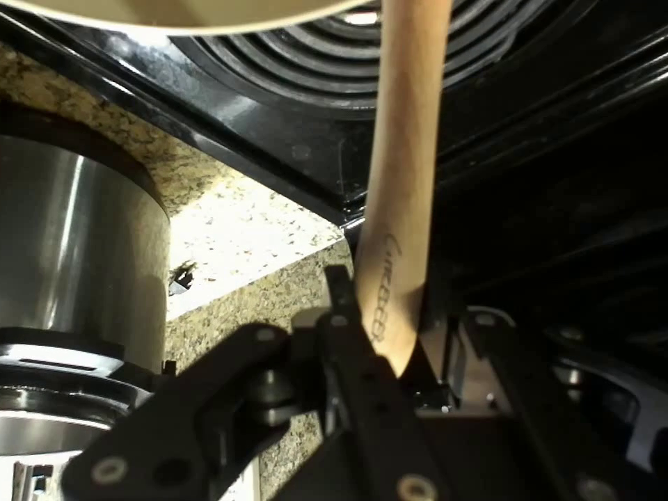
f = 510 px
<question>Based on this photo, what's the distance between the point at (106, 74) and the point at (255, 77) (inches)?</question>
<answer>3.1 in</answer>
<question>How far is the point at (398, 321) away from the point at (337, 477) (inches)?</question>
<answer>Around 3.1 in.</answer>
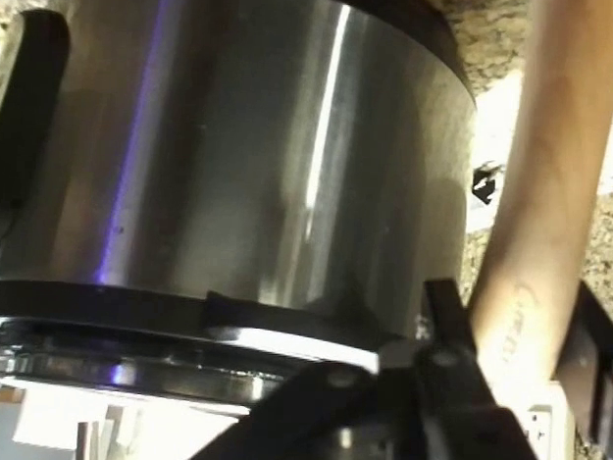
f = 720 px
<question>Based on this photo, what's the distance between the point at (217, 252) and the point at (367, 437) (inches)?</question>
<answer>6.4 in</answer>
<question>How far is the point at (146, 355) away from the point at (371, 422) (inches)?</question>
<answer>Around 6.6 in.</answer>
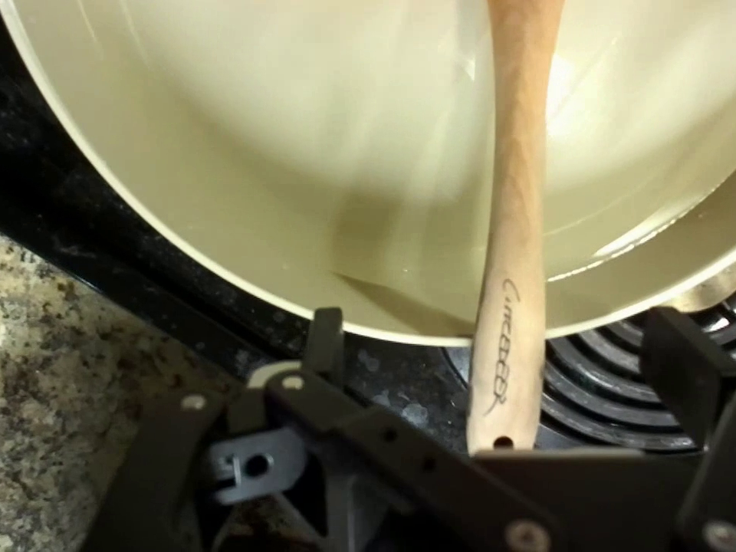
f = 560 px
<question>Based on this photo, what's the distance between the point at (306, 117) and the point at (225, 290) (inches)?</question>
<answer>3.4 in</answer>
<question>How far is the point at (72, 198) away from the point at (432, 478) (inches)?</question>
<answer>Around 8.8 in.</answer>
